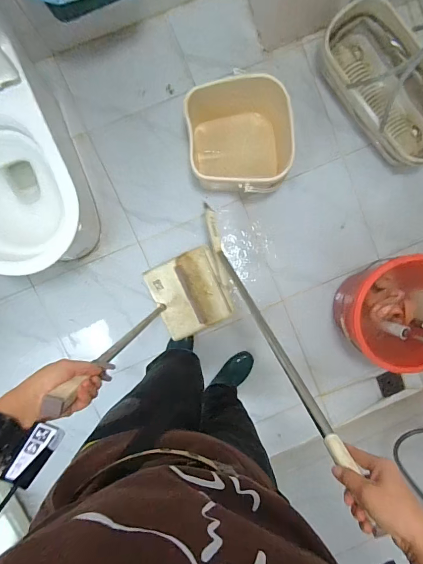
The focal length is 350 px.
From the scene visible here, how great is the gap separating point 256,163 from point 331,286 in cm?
52.1

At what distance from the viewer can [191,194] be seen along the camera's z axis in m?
1.298

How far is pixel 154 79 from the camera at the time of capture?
131.0cm

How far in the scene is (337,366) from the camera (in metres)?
1.311

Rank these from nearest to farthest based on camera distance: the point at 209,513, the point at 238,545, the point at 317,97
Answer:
1. the point at 238,545
2. the point at 209,513
3. the point at 317,97

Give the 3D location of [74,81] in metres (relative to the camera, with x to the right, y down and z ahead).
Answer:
(-0.432, -0.634, 1.268)

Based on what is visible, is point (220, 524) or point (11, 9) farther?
point (11, 9)

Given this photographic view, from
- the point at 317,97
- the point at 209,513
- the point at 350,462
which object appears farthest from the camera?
the point at 317,97

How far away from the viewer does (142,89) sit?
130.8 cm

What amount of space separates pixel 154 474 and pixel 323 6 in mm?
1519

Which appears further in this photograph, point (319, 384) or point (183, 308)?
point (319, 384)

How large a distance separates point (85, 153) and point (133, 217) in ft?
0.838

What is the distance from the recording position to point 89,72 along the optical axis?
1.280 meters

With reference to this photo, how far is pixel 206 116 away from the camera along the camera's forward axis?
1.214 m

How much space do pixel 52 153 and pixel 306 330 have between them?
0.982m

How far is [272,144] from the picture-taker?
4.184 ft

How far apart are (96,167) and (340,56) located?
36.45 inches

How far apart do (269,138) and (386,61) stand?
0.439 metres

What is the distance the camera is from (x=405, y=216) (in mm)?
1321

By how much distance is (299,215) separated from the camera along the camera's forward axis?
1303mm

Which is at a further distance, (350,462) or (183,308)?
(183,308)

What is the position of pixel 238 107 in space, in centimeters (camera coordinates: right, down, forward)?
(9.5, -54.8, 120.6)

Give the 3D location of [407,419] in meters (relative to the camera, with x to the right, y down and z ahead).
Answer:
(0.720, 0.505, 1.191)
